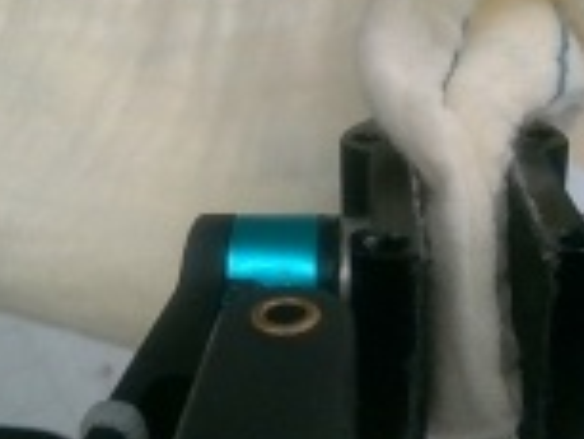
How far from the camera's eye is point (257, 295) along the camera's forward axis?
7.0 centimetres

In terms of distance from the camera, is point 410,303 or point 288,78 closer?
point 410,303

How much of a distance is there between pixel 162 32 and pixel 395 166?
78 mm

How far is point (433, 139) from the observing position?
93 millimetres

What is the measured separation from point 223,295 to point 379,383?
0.017 metres

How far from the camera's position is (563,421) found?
8.1 centimetres

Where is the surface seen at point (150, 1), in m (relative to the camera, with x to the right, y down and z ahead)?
(-0.027, -0.042, 0.161)

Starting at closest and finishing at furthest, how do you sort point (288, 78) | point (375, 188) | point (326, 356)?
point (326, 356), point (375, 188), point (288, 78)

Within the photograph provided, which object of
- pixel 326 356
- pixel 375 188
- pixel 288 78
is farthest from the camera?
pixel 288 78

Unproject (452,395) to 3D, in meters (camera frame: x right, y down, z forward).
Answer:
(0.017, 0.018, 0.088)

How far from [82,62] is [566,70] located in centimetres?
9.2

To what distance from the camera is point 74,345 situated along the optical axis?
325 mm

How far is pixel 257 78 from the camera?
147 mm

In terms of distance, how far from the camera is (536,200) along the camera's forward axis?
85 millimetres

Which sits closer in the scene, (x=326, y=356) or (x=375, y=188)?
(x=326, y=356)

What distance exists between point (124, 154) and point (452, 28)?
6.9 cm

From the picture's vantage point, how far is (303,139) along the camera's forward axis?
14.2 centimetres

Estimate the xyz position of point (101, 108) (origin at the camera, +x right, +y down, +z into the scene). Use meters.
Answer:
(-0.035, -0.021, 0.154)

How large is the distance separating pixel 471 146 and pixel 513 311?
1.9 cm

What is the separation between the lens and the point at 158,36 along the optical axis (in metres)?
0.158

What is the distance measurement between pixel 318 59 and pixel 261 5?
0.018 meters

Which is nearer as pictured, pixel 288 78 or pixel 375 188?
pixel 375 188

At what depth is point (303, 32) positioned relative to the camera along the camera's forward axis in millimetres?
143
